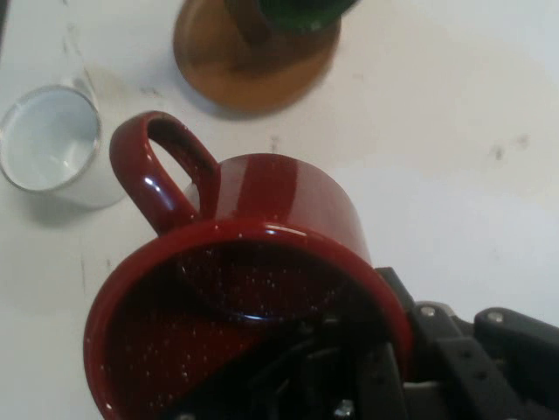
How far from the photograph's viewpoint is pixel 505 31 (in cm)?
43.7

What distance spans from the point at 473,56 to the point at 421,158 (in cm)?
9.7

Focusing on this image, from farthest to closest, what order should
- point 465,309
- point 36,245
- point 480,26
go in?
point 36,245 → point 480,26 → point 465,309

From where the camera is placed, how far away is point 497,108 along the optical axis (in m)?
0.425

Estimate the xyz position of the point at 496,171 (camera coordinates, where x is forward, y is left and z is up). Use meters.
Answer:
(0.414, -0.168, 0.030)

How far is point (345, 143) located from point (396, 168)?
1.86 inches

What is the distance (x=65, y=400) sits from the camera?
0.448 metres

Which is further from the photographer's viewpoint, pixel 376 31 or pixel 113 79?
pixel 113 79

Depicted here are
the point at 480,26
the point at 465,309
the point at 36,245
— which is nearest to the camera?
the point at 465,309

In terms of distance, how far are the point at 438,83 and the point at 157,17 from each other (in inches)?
10.59

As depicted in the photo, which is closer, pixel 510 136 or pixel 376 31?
pixel 510 136

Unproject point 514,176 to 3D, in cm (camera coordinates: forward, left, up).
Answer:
(41.1, -18.1, 2.5)

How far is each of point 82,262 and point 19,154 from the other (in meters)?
0.105

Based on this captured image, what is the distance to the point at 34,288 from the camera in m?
0.474

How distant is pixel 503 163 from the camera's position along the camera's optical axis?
16.33 inches

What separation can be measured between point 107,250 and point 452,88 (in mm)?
324

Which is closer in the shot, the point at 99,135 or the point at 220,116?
the point at 99,135

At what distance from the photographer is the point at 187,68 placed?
47.1 centimetres

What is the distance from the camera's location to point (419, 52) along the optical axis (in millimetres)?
448

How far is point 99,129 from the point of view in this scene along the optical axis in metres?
0.412

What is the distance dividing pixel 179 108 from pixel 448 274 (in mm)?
273

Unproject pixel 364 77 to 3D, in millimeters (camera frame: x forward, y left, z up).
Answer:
(453, -72, 113)

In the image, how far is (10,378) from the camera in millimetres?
462
